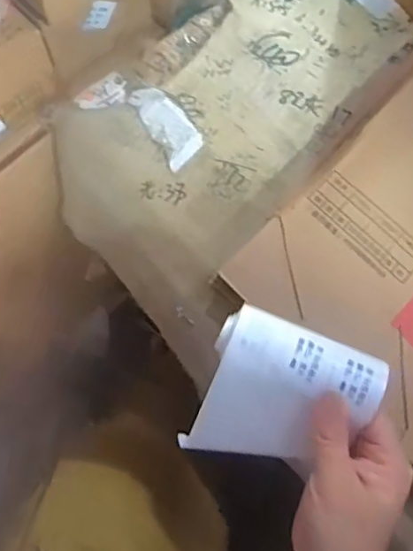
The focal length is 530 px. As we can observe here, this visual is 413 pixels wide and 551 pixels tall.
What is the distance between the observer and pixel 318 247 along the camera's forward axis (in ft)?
1.45

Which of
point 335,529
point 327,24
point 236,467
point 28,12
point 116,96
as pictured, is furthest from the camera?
point 236,467

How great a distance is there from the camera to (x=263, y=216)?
0.47 metres

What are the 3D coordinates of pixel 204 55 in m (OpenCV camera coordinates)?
(-0.001, -0.216, 0.495)

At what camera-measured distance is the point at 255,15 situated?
51.2 centimetres

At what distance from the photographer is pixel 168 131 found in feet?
1.58

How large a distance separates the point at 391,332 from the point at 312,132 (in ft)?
0.64

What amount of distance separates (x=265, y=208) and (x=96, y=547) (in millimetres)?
336

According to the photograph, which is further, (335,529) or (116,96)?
(116,96)

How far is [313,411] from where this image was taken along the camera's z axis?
0.34m

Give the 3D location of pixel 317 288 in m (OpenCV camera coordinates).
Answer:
(0.088, 0.009, 0.435)

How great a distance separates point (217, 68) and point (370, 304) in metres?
0.26

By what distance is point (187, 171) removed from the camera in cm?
47.8

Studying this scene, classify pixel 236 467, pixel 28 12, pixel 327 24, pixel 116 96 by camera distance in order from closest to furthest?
pixel 28 12, pixel 116 96, pixel 327 24, pixel 236 467

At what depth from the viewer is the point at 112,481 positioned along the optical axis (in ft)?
1.79

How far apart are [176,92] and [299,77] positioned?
0.12m

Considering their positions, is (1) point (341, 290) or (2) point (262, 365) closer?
(2) point (262, 365)

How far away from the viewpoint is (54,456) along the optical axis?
0.55 m

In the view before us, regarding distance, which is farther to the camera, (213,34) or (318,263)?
(213,34)

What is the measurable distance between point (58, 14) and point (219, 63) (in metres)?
0.16

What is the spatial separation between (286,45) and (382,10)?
11.5cm

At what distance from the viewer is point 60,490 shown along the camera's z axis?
0.53m

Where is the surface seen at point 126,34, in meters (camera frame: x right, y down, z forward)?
(-0.087, -0.264, 0.548)
